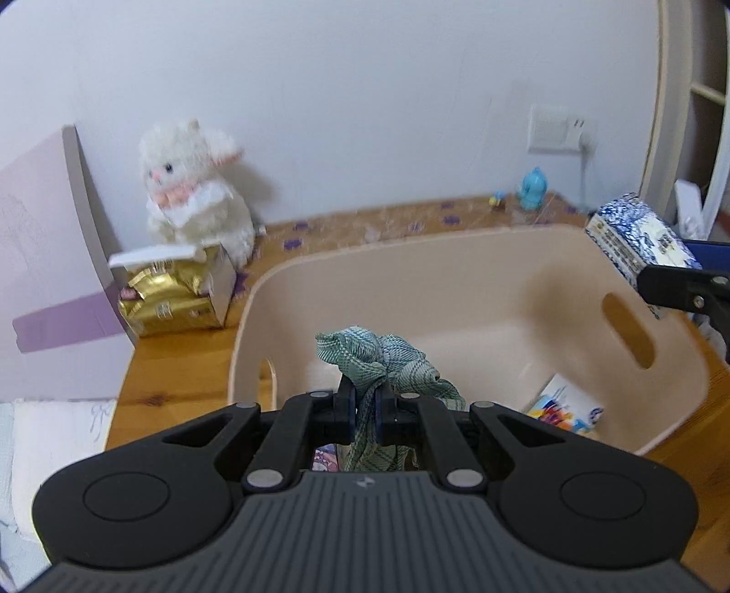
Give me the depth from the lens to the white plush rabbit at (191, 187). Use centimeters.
39 cm.
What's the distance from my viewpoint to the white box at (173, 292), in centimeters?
36 cm.
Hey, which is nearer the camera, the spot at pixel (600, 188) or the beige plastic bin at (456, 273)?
The beige plastic bin at (456, 273).
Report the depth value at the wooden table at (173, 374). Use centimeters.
33 cm.
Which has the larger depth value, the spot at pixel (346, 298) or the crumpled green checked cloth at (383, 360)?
The spot at pixel (346, 298).
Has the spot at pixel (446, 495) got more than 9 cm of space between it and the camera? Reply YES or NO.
NO.
